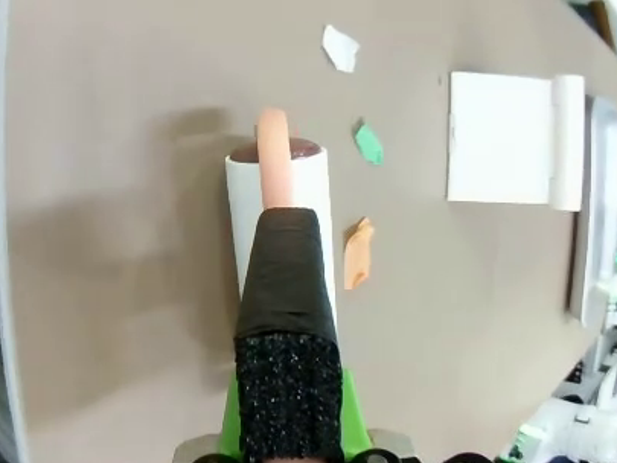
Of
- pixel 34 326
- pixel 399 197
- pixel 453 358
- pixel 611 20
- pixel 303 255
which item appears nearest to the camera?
pixel 303 255

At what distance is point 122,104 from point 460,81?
29.2 centimetres

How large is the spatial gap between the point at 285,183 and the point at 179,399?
13.0 centimetres

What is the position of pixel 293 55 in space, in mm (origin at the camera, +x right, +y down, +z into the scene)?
(-7, -94, 288)

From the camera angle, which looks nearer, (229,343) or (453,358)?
(229,343)

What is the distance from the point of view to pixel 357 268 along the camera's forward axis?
13.77 inches

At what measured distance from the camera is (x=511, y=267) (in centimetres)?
57.0

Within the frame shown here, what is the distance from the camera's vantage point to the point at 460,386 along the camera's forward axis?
508mm

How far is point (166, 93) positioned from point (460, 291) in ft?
1.092

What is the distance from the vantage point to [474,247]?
0.489 m

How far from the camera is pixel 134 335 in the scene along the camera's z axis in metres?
0.232

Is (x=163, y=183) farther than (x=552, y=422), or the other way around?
(x=552, y=422)

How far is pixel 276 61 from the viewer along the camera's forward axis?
278mm

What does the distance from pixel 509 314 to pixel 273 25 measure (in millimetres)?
441

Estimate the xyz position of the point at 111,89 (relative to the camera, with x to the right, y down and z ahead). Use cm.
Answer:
(-7.9, -5.8, 21.1)

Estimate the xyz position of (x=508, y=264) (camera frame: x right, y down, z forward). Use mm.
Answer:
(212, 35, 561)

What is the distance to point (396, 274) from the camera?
0.390 metres

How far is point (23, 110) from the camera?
0.602ft

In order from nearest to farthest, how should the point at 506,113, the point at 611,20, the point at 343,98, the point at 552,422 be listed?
the point at 343,98
the point at 506,113
the point at 552,422
the point at 611,20

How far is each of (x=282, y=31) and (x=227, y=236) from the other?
0.112 meters

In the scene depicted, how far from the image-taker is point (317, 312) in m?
0.109

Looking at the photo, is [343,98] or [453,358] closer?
[343,98]
